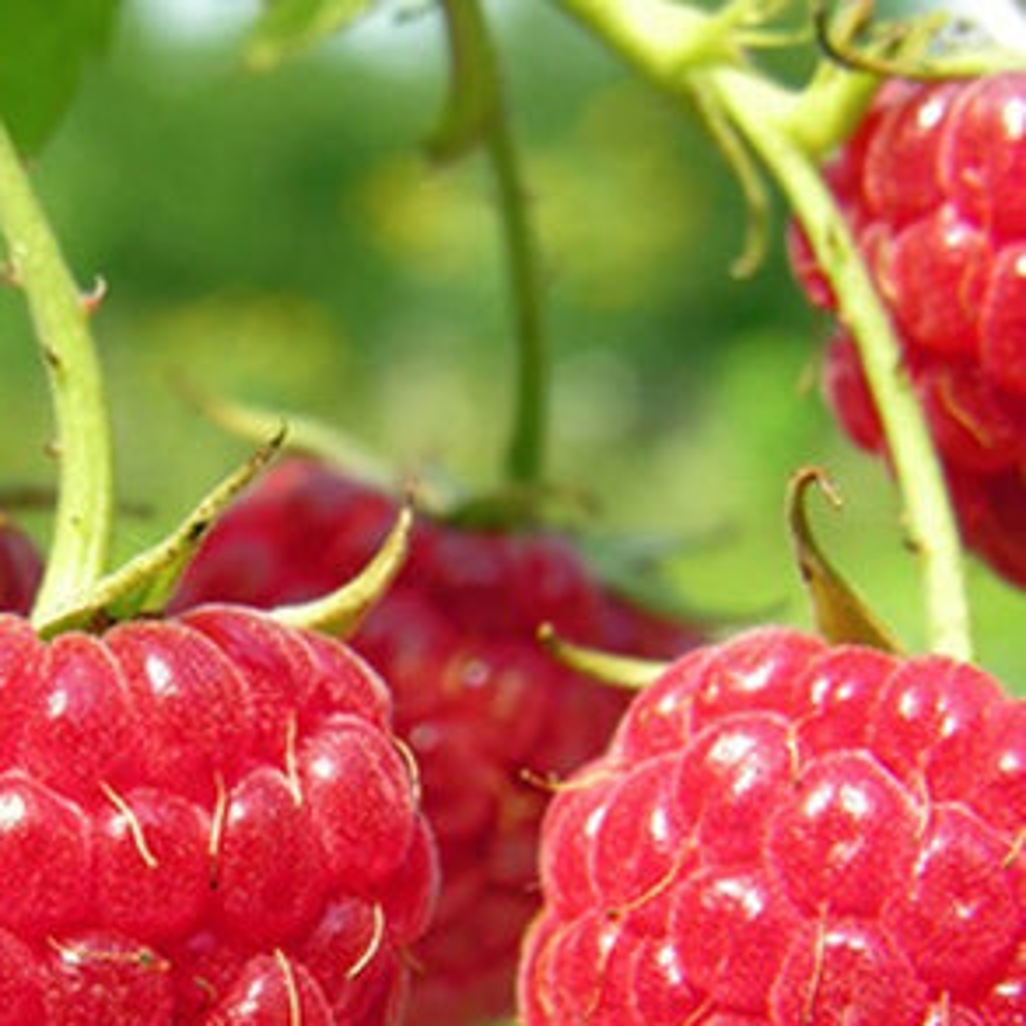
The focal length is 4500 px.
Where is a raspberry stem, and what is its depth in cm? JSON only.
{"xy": [873, 351], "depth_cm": 11.7}
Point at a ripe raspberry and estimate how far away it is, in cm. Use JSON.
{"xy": [8, 961], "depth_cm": 10.8}
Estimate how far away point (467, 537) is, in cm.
14.7
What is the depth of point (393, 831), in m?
0.112
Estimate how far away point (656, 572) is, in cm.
15.0
